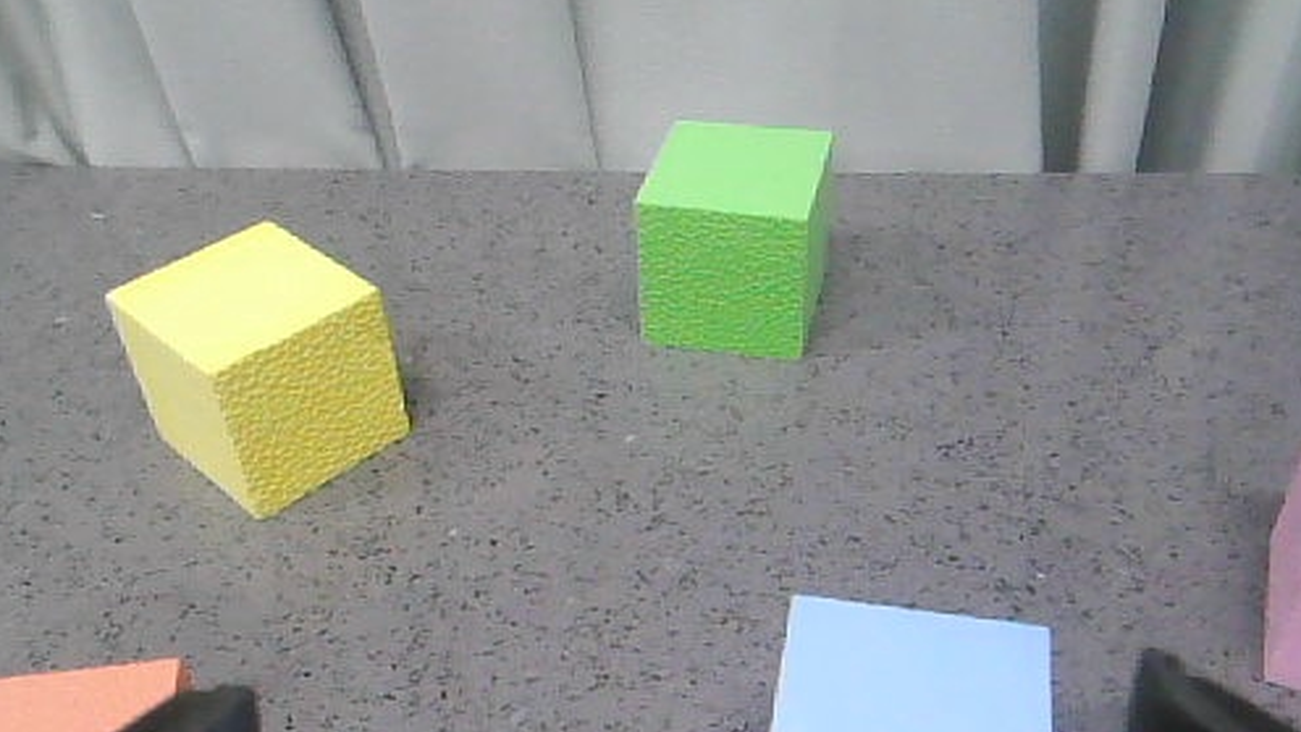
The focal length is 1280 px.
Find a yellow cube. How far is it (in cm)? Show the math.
Pixel: (258, 347)
Edge pixels: (215, 245), (323, 482)
Apparent size = sqrt((323 - 215)^2 + (482 - 245)^2) = 260 px
True size ≈ 8.5 cm
Depth = focal length * true size / apparent size = 1280 * 8.5 / 260 = 41.8 cm
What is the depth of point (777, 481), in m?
0.42
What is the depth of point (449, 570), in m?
0.40
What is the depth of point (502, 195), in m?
0.56
